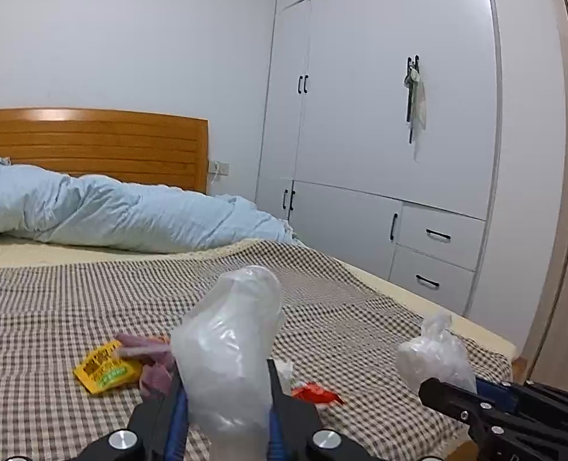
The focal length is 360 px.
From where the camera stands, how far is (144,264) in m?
0.93

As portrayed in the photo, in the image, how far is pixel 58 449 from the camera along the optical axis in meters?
0.24

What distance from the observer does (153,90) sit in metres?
2.06

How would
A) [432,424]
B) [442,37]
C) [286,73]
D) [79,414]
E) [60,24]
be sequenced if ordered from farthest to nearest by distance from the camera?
[286,73] → [60,24] → [442,37] → [432,424] → [79,414]

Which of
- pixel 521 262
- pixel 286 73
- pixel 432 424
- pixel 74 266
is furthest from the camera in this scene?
pixel 286 73

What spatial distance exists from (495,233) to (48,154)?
2241mm

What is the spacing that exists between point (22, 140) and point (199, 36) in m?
1.34

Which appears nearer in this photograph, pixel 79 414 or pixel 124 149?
pixel 79 414

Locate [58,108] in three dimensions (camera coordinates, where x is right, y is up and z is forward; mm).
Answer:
(-1259, 772, 1689)

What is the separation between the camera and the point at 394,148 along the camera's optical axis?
1.62m

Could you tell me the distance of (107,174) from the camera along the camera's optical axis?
1917 millimetres

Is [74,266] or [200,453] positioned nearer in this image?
[200,453]

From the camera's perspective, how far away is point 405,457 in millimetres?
354

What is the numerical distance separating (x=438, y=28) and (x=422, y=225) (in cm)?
94.5

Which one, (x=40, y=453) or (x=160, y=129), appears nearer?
(x=40, y=453)

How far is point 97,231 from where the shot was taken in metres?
0.98

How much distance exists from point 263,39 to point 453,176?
182.1 cm

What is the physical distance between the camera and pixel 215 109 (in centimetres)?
233.2

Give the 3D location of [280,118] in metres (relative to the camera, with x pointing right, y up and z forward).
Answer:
(-0.005, 0.777, 2.397)

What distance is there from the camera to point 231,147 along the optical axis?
8.043 ft

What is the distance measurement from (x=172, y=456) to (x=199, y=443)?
0.29m

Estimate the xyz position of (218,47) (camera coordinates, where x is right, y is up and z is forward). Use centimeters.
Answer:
(-40.2, 131.4, 225.8)

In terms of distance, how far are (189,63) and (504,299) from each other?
7.316ft
